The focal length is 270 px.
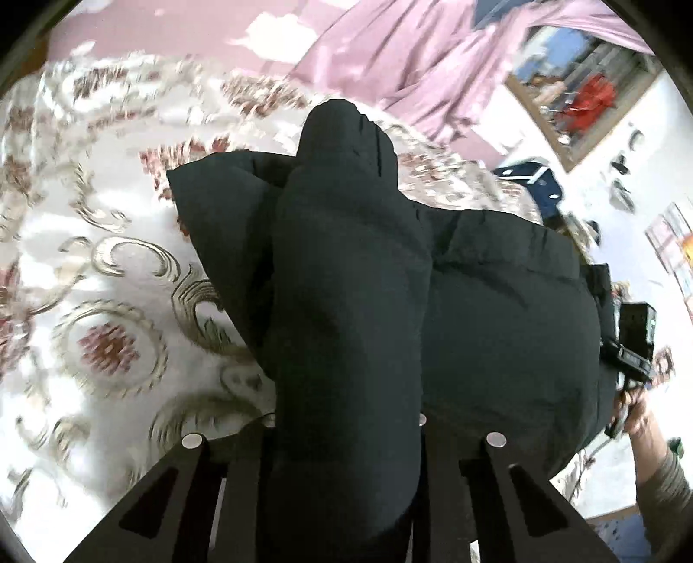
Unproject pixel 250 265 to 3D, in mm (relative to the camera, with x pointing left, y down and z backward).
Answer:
(46, -18, -127)

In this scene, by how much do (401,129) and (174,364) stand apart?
0.933m

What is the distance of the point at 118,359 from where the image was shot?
4.61 inches

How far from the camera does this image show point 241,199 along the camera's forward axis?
13.7cm

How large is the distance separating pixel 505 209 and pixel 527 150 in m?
0.505

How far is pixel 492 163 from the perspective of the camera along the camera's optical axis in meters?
1.039

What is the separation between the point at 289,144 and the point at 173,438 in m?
0.399

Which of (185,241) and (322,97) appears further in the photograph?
(322,97)

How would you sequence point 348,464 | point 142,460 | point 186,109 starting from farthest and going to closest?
point 186,109, point 142,460, point 348,464

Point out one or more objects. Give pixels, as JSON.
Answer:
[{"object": "framed mirror", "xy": [589, 104]}, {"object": "black padded jacket", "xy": [477, 303]}, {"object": "floral cover", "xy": [108, 303]}]

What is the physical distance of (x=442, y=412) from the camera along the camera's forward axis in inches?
6.22

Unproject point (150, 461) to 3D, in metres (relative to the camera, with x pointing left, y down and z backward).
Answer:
(0.106, 0.088, -0.098)

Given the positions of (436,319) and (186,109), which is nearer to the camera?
(436,319)

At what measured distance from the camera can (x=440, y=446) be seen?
6.8cm

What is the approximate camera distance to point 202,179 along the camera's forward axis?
13.5 centimetres

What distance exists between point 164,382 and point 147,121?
12.25 inches

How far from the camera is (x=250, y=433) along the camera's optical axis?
0.077 metres

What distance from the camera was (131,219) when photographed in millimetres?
161
